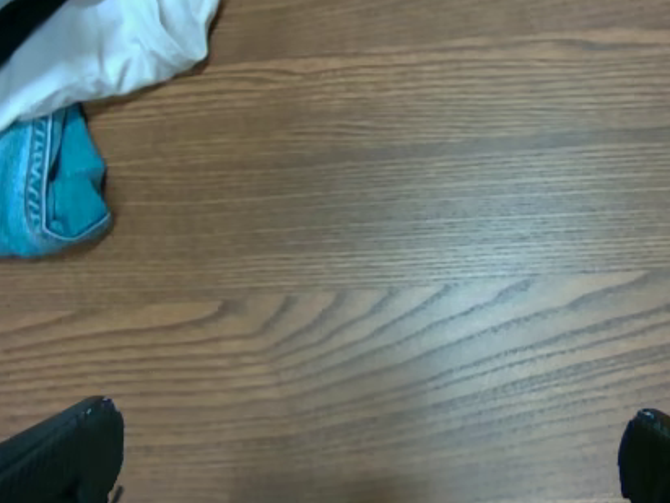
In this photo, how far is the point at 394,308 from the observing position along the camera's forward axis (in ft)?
1.011

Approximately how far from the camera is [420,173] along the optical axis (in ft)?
1.065

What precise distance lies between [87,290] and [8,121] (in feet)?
0.360

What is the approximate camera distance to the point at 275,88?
1.153 ft

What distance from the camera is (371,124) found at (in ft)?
1.104

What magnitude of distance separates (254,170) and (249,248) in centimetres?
5.1

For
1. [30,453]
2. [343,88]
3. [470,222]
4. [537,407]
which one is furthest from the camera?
[343,88]

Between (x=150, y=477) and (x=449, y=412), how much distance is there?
6.74 inches

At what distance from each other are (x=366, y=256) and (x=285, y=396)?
93 millimetres

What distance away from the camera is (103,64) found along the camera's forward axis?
33.6cm

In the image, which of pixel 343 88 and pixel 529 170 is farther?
pixel 343 88

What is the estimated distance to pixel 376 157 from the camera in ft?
1.086

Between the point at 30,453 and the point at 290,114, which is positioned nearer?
the point at 30,453

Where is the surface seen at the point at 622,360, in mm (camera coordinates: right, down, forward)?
(161, 61, 284)

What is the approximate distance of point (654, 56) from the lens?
0.322m

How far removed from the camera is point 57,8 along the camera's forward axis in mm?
320

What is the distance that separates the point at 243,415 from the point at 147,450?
0.057m

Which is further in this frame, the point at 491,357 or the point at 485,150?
the point at 485,150

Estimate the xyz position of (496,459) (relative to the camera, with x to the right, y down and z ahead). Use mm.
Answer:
(88, 113, 282)

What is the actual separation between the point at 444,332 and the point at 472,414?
47 mm

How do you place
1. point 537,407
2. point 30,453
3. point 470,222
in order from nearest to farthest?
point 30,453
point 537,407
point 470,222

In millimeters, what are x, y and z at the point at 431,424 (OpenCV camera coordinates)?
(54, 95, 291)

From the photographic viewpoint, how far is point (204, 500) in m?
0.299
